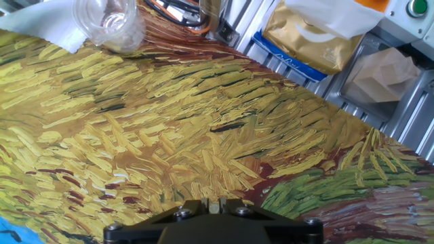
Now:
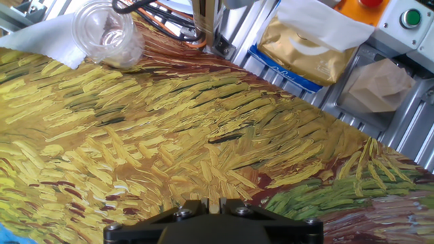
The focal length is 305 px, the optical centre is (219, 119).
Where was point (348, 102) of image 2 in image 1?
[352, 92]
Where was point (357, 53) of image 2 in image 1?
[362, 43]
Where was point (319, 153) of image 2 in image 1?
[321, 143]
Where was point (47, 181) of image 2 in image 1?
[44, 168]
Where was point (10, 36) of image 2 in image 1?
[6, 17]
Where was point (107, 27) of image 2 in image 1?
[108, 10]
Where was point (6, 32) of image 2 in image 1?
[2, 13]
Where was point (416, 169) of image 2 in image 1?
[417, 160]
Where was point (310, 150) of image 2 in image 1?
[312, 140]
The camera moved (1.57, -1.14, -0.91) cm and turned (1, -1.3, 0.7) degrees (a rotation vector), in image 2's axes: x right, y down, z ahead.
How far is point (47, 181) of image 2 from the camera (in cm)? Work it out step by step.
Same point in image 1: (44, 168)
Lens distortion: small
Without the rotation = (44, 168) rotated by (-1, 1.3, -0.7) degrees = (53, 175)
Shift in x = 53 - 47 = 6 px, too small to triangulate
Depth by eye: about 52.5 cm
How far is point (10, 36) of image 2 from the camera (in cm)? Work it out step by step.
Same point in image 1: (6, 17)
Lens distortion: small
Without the rotation = (6, 17) rotated by (-1, 1.3, -0.7) degrees = (16, 27)
Shift in y = 27 - 36 = -9 px, too small to triangulate
Depth by eye: about 48.8 cm
